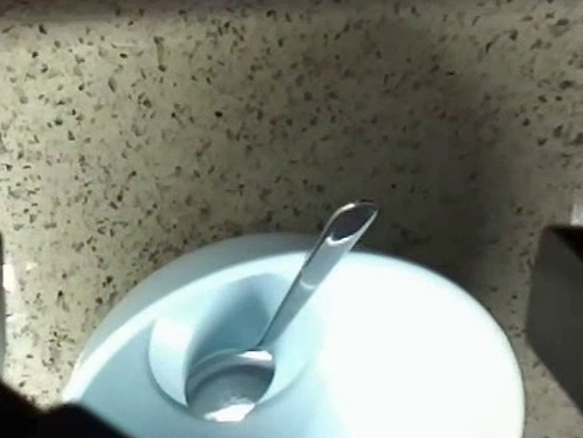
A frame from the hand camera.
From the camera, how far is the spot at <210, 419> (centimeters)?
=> ~45.5 cm
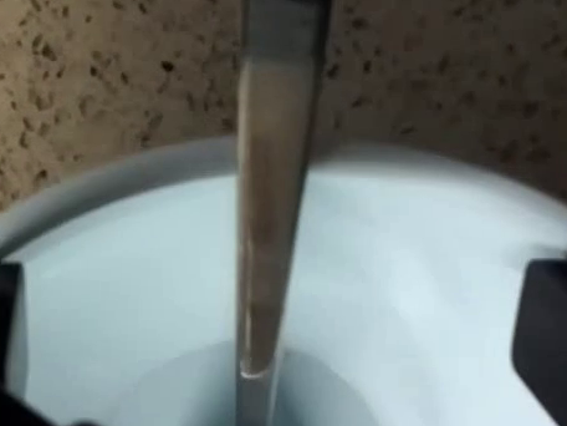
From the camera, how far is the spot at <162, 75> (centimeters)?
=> ~22.4 cm
